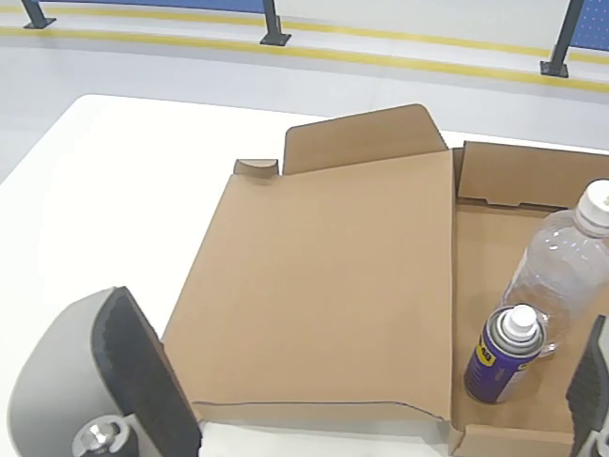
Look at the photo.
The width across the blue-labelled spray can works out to 0.040m.
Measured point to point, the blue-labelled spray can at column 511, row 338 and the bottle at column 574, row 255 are 0.073m apart.
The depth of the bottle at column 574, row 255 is 0.314m.
